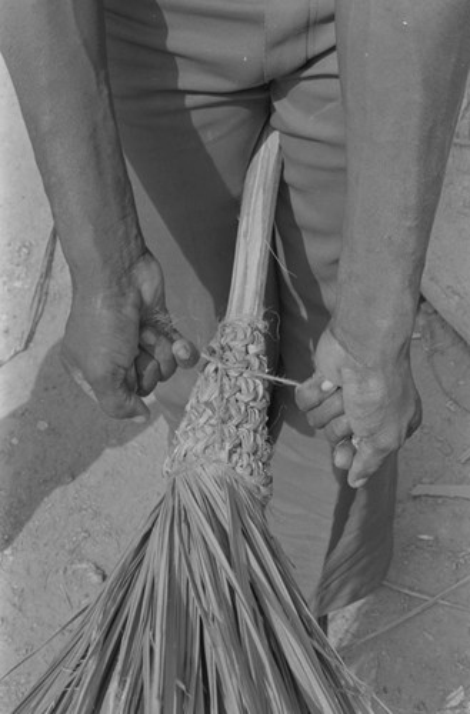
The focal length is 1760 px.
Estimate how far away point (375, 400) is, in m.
1.38
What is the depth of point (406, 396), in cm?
140.1
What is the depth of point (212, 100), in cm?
149.7
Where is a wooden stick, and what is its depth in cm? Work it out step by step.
Pixel: (255, 230)
Edge pixels: (243, 316), (270, 129)
Span in pixels = sqrt((270 - 243)^2 + (316 - 129)^2) = 189 px
True span: about 16.0 cm
Depth = focal length * true span / span in pixels = 1760 * 16.0 / 189 = 149.0 cm
